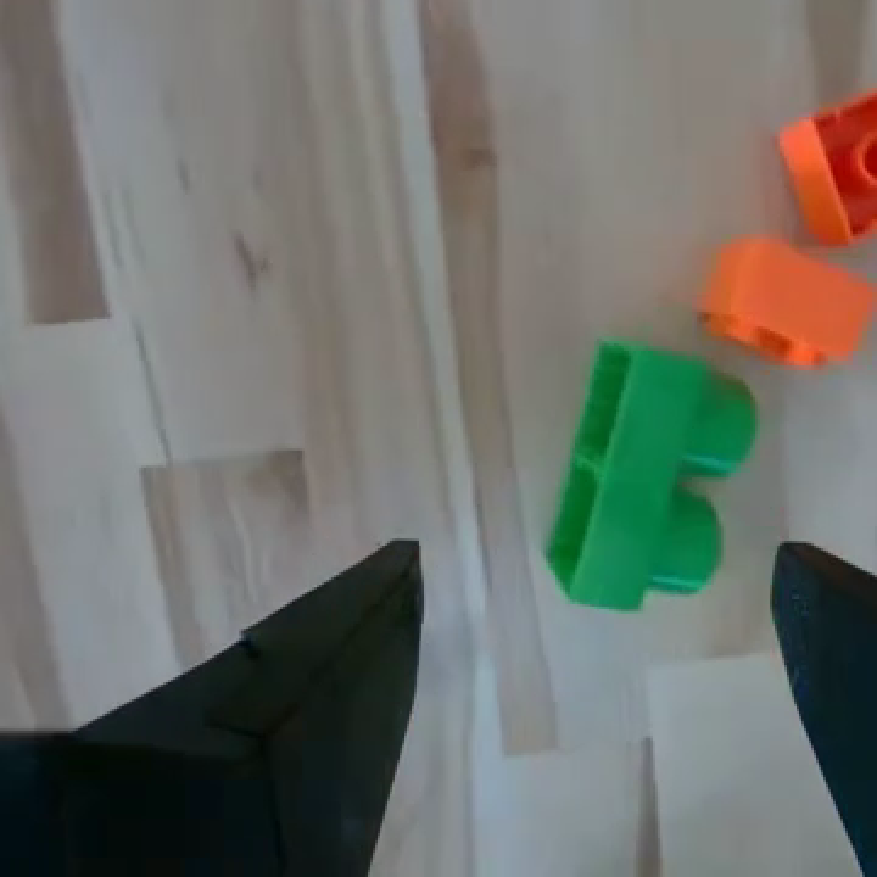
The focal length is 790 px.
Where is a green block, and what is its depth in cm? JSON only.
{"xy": [668, 425], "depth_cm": 18.7}
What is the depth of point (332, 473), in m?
0.214
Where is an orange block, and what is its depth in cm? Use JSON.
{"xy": [868, 149], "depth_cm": 19.3}
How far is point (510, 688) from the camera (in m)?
0.228
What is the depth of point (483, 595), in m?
0.223
